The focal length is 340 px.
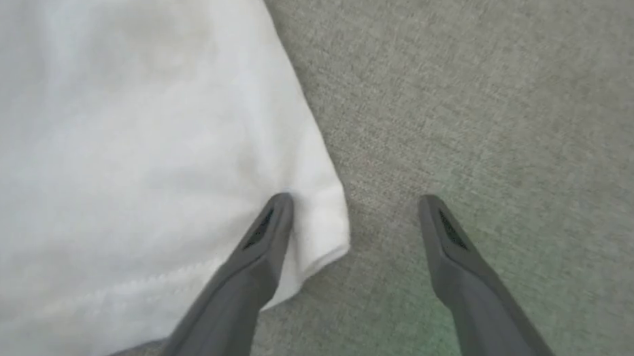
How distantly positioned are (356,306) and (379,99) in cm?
6.4

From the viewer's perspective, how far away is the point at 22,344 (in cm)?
10.0

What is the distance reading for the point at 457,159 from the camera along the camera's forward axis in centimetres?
10.3

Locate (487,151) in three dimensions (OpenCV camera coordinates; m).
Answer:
(0.056, -0.008, 0.104)

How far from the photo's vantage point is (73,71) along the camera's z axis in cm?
10.0

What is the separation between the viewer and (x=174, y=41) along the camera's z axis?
0.101m

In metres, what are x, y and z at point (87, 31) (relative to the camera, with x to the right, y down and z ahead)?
(-0.064, -0.041, 0.098)

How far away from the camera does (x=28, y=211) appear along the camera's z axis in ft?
0.326

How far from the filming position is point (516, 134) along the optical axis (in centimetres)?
10.4

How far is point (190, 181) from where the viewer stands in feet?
0.326

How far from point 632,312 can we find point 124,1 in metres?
0.187

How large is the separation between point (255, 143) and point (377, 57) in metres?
0.047

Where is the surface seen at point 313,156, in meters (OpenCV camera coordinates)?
(-0.001, -0.007, 0.102)

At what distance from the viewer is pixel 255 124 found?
10.1 centimetres

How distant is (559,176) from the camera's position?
10.4cm

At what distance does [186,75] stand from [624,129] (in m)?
0.149

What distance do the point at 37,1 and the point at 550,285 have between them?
177mm

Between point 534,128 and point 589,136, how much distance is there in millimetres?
21
